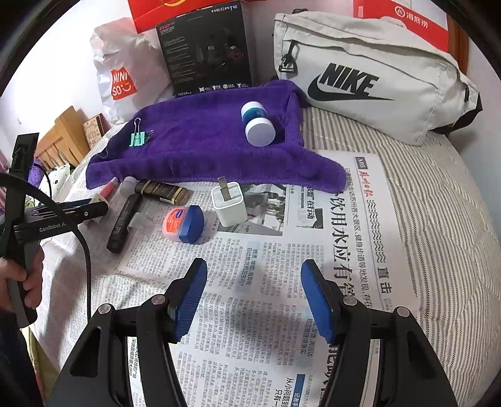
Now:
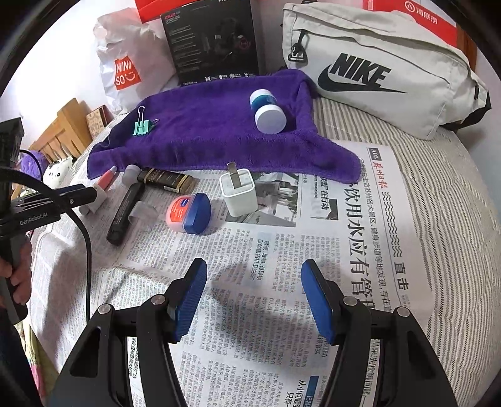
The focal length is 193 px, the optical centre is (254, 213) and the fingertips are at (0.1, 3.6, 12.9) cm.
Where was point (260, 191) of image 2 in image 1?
[250, 202]
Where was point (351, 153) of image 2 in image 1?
[336, 164]
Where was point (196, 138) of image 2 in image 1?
[190, 152]
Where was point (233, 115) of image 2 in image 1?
[226, 127]
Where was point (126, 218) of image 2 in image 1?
[125, 228]
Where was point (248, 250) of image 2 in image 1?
[238, 258]
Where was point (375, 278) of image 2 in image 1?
[358, 283]
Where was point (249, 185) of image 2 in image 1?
[238, 198]
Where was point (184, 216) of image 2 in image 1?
[179, 227]
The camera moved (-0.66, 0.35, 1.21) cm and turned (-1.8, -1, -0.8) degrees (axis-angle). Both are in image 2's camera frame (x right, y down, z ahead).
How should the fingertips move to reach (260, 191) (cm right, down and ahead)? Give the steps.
Match in image 1: (250, 202)
Lens distortion: small
Corrected for the turn = (250, 202) rotated by (1.8, 1, 0.8) degrees = (254, 196)
Disparity in x = 254 − 260 = -6 px, too small to triangulate
Depth by eye ≈ 17.9 cm
Right of the camera = (x − centre x) × depth / focal length = (260 − 254) × 17.9 / 193 = 0.6 cm
Down from the camera = (y − centre y) × depth / focal length = (191 − 213) × 17.9 / 193 = -2.0 cm
Offset = (right, down, depth) − fingertips = (0.6, -2.0, 17.9) − (0.1, 3.6, 12.9) = (0.5, -5.6, 5.0) cm
If I closed now, would that point be between the fingertips? no
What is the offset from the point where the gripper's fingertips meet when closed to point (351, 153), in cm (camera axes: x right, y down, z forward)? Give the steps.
Match in image 1: (336, 164)
Lens distortion: too large to triangulate
Depth by eye ≈ 15.8 cm
Right of the camera ≈ 9.0 cm
Down from the camera ≈ -5.6 cm
Offset = (right, down, depth) − fingertips = (9.0, -5.6, 15.8) − (0.1, 3.6, 12.9) = (8.9, -9.2, 2.9) cm
If I closed now, would that point be between the fingertips? no
